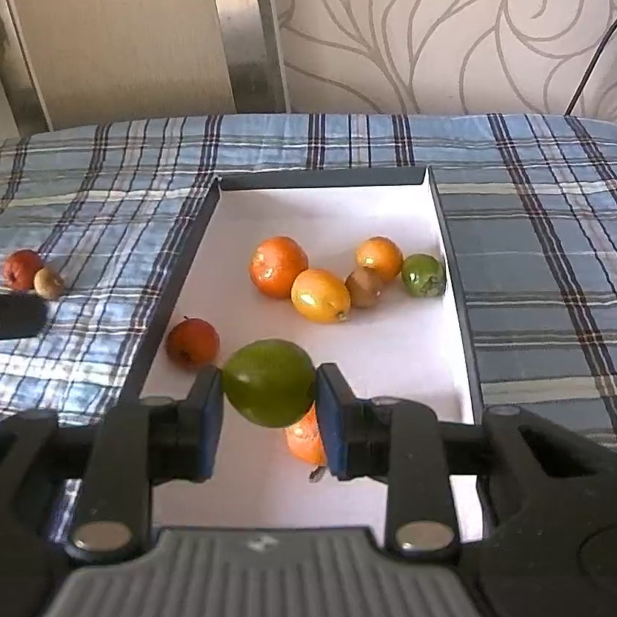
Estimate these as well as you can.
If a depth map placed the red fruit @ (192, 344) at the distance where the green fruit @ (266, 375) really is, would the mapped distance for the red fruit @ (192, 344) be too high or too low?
too low
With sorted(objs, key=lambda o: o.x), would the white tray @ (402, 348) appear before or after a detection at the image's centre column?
after
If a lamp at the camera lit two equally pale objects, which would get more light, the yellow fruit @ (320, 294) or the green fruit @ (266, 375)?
the green fruit
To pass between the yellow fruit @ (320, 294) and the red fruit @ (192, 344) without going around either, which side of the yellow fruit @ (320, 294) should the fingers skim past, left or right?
left
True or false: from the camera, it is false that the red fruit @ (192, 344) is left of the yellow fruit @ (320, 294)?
false
